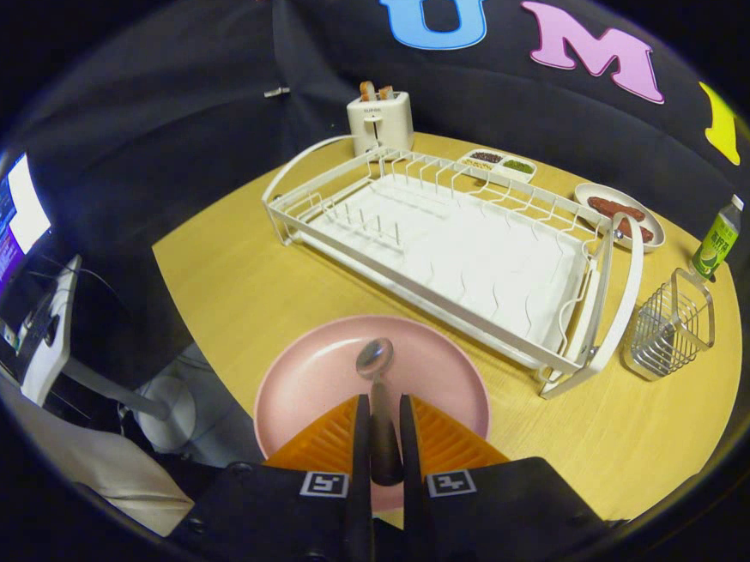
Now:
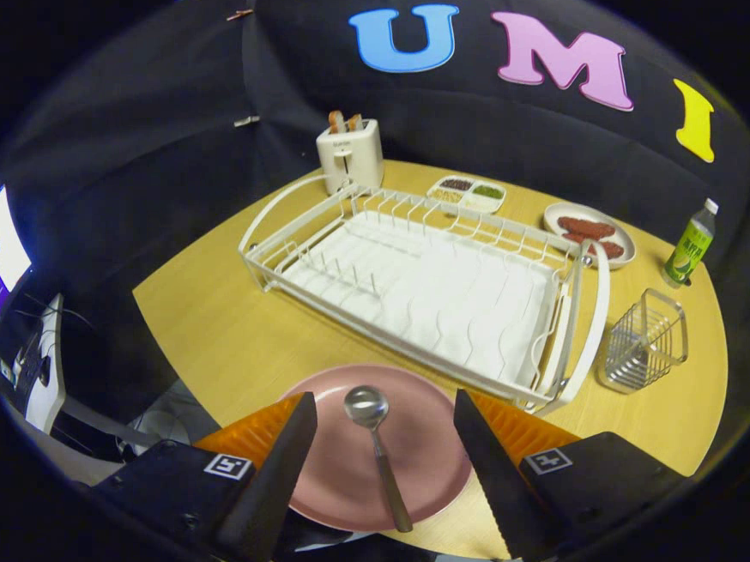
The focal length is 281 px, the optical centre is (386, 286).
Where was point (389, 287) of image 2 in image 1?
[413, 243]
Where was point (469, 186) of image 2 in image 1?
[500, 160]
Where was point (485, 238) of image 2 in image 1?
[514, 204]
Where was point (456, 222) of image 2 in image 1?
[486, 186]
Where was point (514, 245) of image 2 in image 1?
[543, 213]
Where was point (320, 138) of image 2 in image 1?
[351, 105]
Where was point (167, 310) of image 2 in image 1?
[186, 262]
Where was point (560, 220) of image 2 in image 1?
[590, 200]
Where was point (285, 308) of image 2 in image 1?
[305, 261]
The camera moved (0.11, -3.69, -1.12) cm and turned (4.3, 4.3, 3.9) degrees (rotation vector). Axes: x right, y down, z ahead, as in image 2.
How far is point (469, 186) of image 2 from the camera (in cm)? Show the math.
In image 1: (500, 160)
Lens distortion: too large to triangulate
Depth ≈ 57.8 cm
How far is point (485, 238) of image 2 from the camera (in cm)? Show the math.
In image 1: (514, 204)
Lens distortion: too large to triangulate
Depth ≈ 42.8 cm
